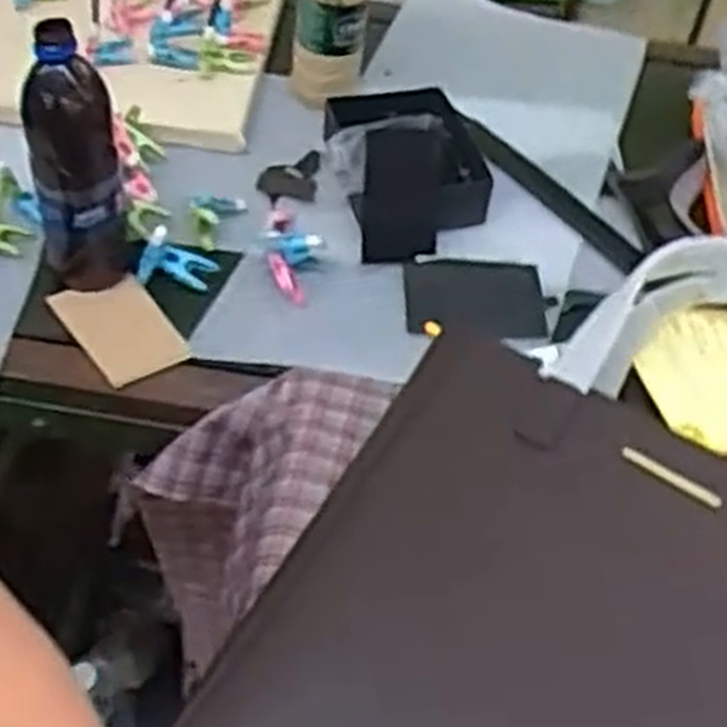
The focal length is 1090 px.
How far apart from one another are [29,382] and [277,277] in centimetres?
20.2

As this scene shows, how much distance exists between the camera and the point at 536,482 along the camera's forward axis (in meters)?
0.640

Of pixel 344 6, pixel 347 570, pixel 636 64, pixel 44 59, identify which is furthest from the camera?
pixel 636 64

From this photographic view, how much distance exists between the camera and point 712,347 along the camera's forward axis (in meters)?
0.869

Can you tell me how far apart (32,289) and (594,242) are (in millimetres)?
460

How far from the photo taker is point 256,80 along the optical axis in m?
1.004

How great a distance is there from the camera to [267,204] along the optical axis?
93.8 cm

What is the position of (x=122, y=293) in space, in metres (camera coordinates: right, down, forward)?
(-0.188, -0.055, 0.843)

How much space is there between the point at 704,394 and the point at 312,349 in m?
0.298

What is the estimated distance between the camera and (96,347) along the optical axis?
808 millimetres

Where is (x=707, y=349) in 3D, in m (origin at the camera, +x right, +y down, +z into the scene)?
(0.266, -0.014, 0.865)

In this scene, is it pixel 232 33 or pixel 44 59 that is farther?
pixel 232 33

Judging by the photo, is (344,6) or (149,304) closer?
(149,304)

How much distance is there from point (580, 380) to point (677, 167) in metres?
0.376

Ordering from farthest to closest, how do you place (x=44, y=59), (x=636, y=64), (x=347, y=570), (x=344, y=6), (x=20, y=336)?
(x=636, y=64) → (x=344, y=6) → (x=20, y=336) → (x=44, y=59) → (x=347, y=570)

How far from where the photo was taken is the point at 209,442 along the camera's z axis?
78.5cm

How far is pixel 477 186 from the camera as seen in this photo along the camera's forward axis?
0.891 metres

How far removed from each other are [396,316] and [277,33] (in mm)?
409

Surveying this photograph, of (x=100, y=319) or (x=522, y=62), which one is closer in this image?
(x=100, y=319)

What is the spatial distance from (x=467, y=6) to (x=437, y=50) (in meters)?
0.091

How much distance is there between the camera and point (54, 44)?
0.713 meters

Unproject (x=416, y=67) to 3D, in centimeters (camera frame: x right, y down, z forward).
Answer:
(5.5, -30.5, 110.0)

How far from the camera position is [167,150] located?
0.954 metres
